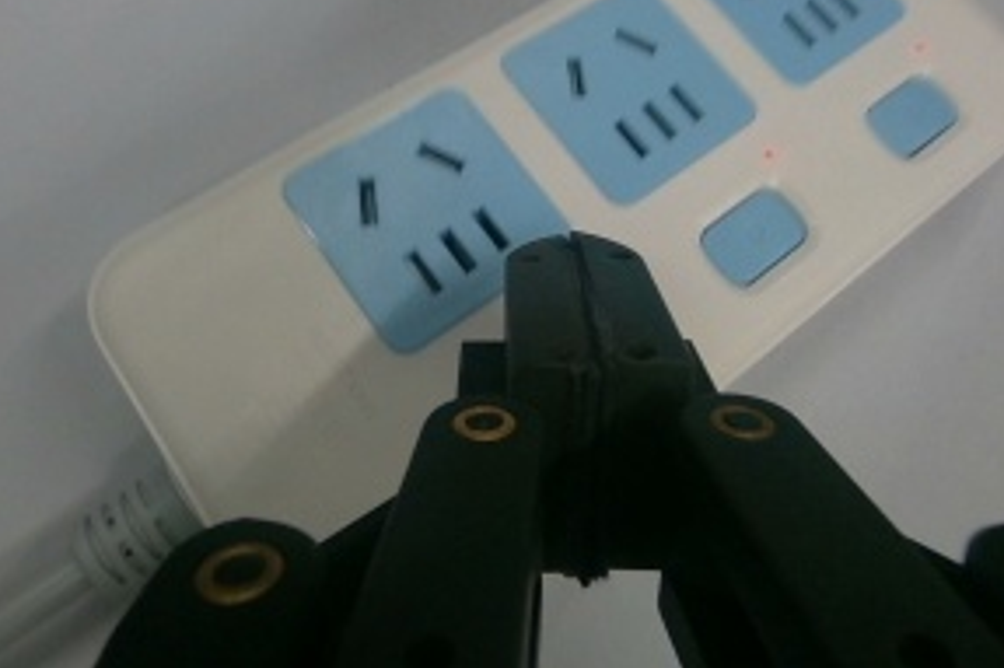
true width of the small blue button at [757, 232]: 1.1 cm
